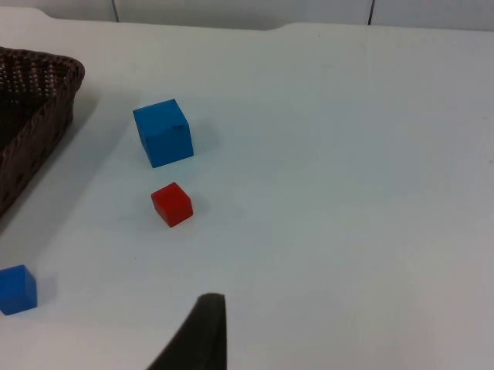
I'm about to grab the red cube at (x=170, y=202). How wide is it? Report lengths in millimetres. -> 34 millimeters
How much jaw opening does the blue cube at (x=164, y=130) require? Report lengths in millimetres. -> 52 millimeters
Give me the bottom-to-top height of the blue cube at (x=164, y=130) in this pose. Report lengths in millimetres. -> 52 millimeters
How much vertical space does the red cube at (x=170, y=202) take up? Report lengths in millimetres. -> 27 millimeters
